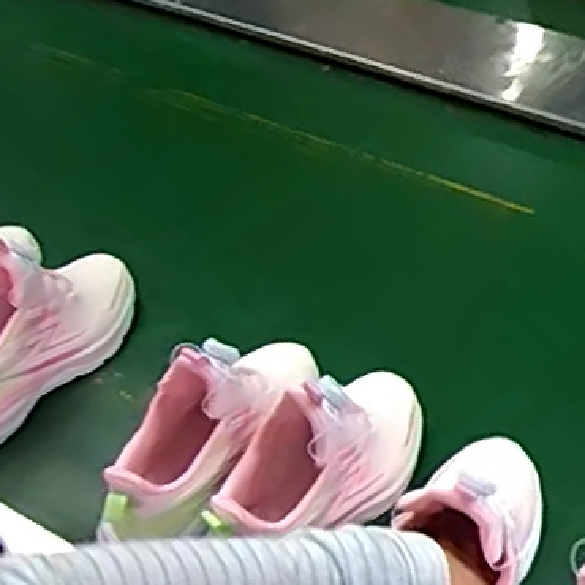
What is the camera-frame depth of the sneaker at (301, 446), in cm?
69.7
